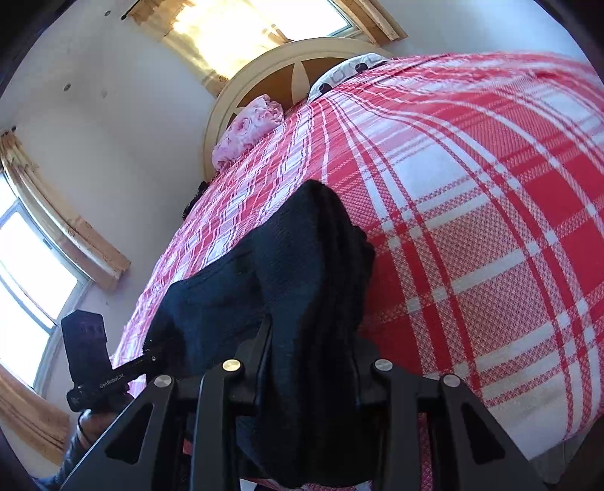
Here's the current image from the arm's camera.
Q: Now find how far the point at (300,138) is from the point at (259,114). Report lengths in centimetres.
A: ~80.6 cm
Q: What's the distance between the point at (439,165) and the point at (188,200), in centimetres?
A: ~238.3 cm
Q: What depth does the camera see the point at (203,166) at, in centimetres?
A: ~185.3 cm
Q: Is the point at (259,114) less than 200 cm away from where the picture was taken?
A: yes
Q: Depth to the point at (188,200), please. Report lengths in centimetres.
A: ~208.7 cm
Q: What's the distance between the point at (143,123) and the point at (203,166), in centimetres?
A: ~82.7 cm
